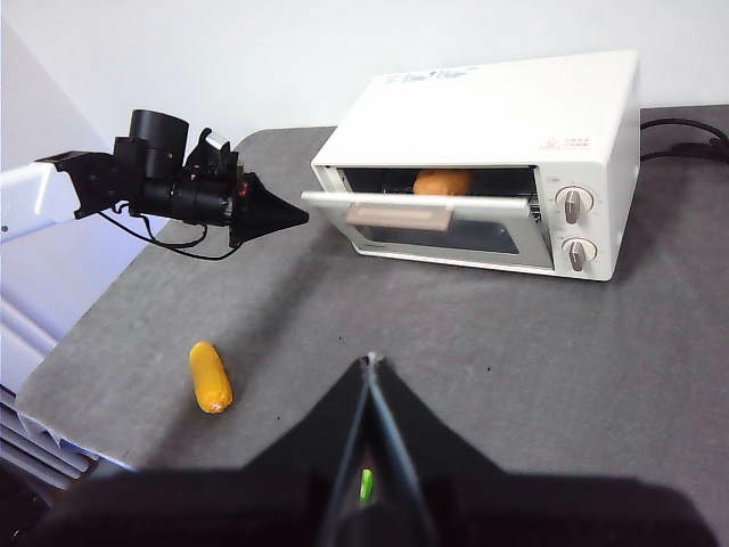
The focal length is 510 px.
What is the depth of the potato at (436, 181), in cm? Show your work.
Physical span ≈ 6.7 cm
Edge pixels: (415, 181), (471, 183)
Apparent span = √((471 − 415)² + (183 − 181)²) = 56 px
Depth = focal length × physical span / apparent span = 510 × 6.7 / 56 = 61.0 cm
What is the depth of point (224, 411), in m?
0.693
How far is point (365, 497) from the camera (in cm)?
53.5
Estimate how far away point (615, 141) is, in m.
0.523
